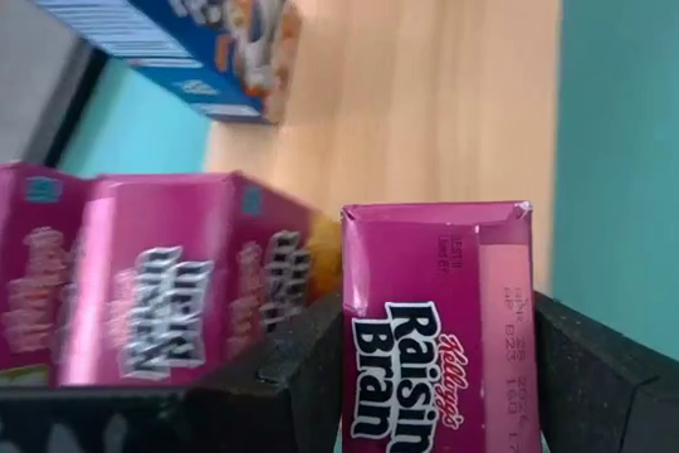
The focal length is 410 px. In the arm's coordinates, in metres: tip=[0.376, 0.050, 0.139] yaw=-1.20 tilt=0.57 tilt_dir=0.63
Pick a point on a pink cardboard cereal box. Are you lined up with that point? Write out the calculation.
Pink cardboard cereal box: at (440, 394)
Spot straight below the gripper: (433, 302)
Error right in the image ≈ 0.004 m
Error up in the image ≈ -0.019 m
Image right, in the arm's axes = (cos(yaw), sin(yaw)) = (cos(-1.20), sin(-1.20)) = (0.362, -0.932)
Image up, in the arm's axes = (-sin(yaw), cos(yaw)) = (0.932, 0.362)
Move = error right · image right + error up · image up = 0.004 · (0.362, -0.932) + (-0.019) · (0.932, 0.362) = (-0.016, -0.011) m
Target = tip + move = (0.376, 0.050) + (-0.016, -0.011) = (0.360, 0.039) m
Length of the move = √((-0.016)² + (-0.011)²) = 0.019 m
Lined up (within 0.02 m)? 0.019 < 0.02, so yes
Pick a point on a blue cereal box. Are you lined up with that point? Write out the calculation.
Blue cereal box: at (211, 48)
Spot straight below the gripper: (433, 302)
Error right in the image ≈ -0.091 m
Error up in the image ≈ 0.104 m
Image right, in the arm's axes = (cos(yaw), sin(yaw)) = (cos(-1.20), sin(-1.20)) = (0.362, -0.932)
Image up, in the arm's axes = (-sin(yaw), cos(yaw)) = (0.932, 0.362)
Move = error right · image right + error up · image up = -0.091 · (0.362, -0.932) + 0.104 · (0.932, 0.362) = (0.064, 0.122) m
Target = tip + move = (0.376, 0.050) + (0.064, 0.122) = (0.440, 0.172) m
Length of the move = √(0.064² + 0.122²) = 0.138 m
Lined up (within 0.02 m)? 0.138 ≥ 0.02, so no
